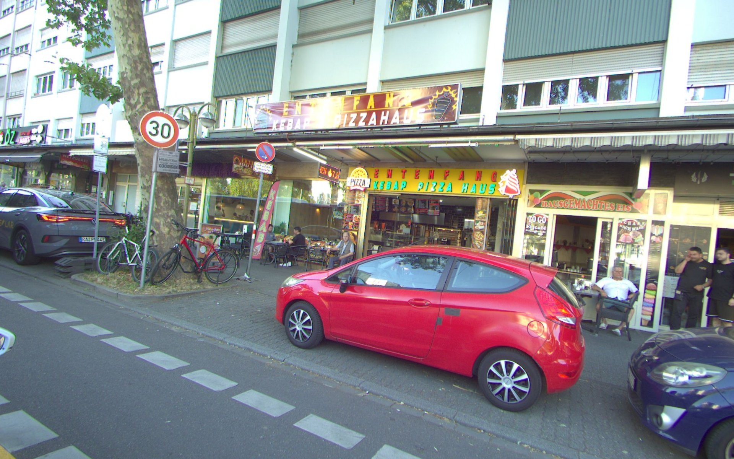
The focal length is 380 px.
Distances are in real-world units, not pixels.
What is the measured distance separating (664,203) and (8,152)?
28.4 meters

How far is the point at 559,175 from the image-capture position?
866 cm

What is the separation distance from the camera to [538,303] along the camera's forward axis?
12.0 feet

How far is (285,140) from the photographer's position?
1027 centimetres

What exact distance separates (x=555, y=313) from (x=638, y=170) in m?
5.51

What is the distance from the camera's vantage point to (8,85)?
25616mm

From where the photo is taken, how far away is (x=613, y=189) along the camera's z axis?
8.15 metres

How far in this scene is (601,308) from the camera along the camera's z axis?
22.7 ft

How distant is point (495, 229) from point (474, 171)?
6.05m

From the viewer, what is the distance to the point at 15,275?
285 inches

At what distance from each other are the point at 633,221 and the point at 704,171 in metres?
1.48

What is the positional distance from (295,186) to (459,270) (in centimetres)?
1014

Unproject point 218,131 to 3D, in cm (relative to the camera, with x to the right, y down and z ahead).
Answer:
(-562, -390, 1413)

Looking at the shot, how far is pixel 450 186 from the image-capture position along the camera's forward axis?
9.77 metres

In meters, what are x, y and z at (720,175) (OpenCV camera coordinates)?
(6.79, -1.19, 7.27)

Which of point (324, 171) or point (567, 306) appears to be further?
point (324, 171)

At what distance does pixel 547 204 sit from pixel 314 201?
273 inches

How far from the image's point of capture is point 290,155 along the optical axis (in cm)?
1170

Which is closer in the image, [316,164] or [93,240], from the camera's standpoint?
[93,240]

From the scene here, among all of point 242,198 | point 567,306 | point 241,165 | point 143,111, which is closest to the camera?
point 567,306

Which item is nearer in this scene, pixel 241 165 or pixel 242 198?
pixel 241 165

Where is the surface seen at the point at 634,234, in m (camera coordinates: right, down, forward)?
(5.59, -0.10, 7.93)

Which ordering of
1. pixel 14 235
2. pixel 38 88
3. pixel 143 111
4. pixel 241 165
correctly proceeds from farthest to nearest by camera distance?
pixel 38 88 > pixel 241 165 > pixel 14 235 > pixel 143 111
